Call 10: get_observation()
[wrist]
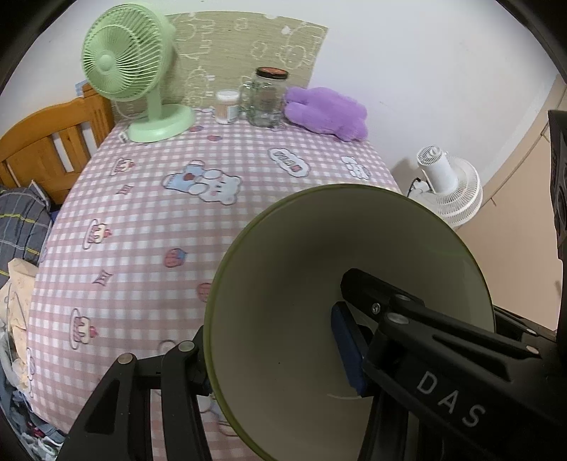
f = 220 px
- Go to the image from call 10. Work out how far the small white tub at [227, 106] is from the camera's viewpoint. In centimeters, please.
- 39.8 cm
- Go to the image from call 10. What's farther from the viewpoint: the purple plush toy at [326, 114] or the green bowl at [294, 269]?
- The purple plush toy
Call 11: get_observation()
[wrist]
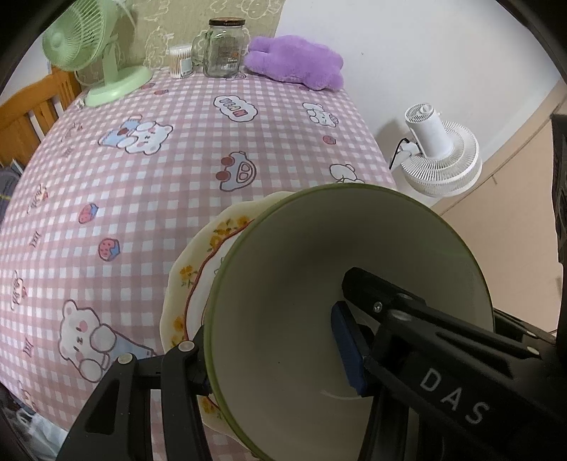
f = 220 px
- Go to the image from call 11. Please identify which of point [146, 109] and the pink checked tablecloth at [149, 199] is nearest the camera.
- The pink checked tablecloth at [149, 199]
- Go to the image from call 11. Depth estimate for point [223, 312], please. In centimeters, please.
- 7.2 cm
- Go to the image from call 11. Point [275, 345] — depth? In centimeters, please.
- 10.0 cm
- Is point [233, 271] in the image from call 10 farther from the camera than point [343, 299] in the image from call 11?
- No
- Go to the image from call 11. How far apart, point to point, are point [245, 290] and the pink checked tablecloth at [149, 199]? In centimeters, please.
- 19.8 cm
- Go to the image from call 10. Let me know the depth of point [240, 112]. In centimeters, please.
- 47.4 cm
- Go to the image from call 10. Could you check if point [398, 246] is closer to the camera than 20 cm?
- Yes
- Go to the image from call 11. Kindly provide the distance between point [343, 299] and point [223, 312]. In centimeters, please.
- 7.4 cm
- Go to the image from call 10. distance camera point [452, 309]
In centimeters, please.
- 9.1 cm
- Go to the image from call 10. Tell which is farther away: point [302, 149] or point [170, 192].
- Point [302, 149]
